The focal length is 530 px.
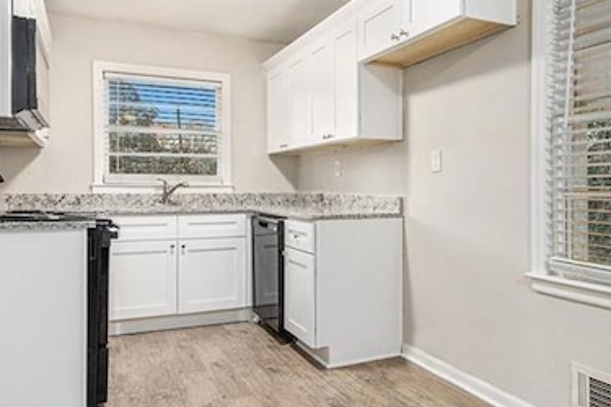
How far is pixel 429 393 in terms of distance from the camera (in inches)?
107

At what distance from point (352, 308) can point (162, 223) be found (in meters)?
1.59

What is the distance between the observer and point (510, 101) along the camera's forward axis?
250cm

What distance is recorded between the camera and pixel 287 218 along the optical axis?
350cm

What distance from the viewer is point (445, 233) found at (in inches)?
116

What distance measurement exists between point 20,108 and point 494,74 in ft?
7.24

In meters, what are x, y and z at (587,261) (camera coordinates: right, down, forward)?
(1.19, 0.24, 2.22)

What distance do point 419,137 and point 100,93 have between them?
8.69 ft

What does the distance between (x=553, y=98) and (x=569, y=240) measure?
2.04ft

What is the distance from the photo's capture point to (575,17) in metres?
2.23

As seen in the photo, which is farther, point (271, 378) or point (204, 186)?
point (204, 186)

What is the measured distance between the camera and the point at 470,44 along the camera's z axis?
276 centimetres

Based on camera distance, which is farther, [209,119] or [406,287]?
[209,119]

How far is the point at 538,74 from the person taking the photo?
7.69 feet

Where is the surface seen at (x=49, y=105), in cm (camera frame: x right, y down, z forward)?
(-196, -75, 404)

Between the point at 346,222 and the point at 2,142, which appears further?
the point at 2,142

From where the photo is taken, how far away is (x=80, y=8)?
13.2 ft

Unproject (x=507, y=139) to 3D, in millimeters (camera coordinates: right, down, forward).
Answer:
(965, -307, 2519)

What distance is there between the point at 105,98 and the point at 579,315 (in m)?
3.76

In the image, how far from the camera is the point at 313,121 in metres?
3.87

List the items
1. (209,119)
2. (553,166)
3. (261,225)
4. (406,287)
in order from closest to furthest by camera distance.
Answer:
(553,166)
(406,287)
(261,225)
(209,119)

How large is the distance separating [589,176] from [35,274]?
2.40m

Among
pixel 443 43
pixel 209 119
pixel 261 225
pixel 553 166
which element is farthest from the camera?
pixel 209 119
